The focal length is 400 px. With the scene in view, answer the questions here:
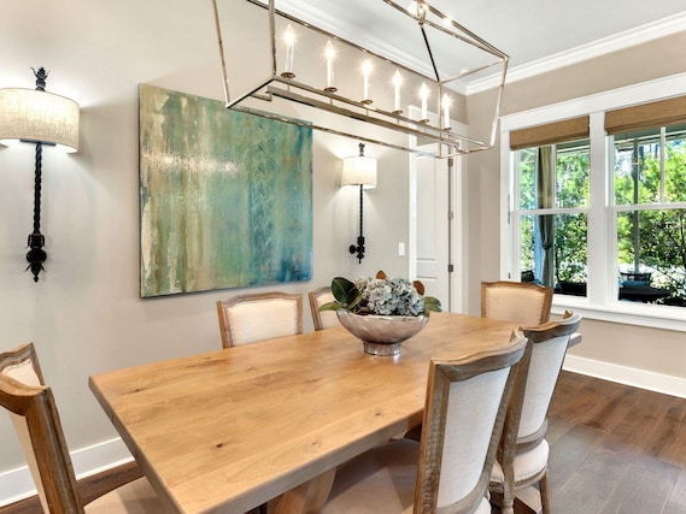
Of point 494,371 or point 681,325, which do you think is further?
point 681,325

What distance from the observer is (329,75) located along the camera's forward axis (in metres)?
1.51

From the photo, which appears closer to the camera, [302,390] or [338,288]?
[302,390]

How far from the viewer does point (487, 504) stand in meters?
1.18

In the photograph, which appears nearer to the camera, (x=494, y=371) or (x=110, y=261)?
(x=494, y=371)

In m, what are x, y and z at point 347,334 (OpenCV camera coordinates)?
(0.03, 0.38, 1.99)

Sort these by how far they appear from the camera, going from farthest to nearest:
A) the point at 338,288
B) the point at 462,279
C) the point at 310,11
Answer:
1. the point at 462,279
2. the point at 310,11
3. the point at 338,288

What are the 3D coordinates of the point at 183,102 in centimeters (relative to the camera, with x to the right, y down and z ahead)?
(-92, -90, 235)

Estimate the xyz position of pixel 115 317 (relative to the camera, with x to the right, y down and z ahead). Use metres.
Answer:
(-1.22, 0.32, 2.17)

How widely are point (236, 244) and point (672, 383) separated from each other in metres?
3.53

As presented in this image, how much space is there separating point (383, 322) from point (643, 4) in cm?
323

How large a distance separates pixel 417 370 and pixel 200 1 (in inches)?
96.4

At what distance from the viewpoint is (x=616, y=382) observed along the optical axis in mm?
3395

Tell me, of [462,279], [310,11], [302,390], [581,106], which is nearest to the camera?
[302,390]

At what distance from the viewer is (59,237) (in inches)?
79.0

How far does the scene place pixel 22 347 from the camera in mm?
1084

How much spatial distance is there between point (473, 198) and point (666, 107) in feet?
5.88

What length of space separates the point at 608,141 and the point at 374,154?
2097 mm

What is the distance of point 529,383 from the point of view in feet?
4.16

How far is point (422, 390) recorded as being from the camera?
4.08ft

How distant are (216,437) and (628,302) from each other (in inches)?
148

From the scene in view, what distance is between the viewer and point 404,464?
1303mm

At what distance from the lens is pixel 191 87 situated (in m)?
2.41
